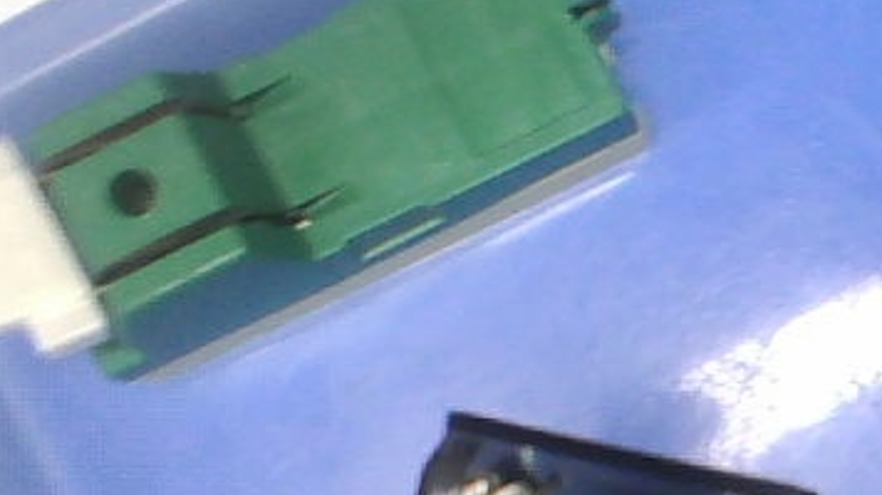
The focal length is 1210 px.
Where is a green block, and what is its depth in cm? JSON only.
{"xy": [343, 149], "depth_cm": 22.7}
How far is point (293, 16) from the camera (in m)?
0.239
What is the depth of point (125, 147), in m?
0.211
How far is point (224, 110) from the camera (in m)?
0.222
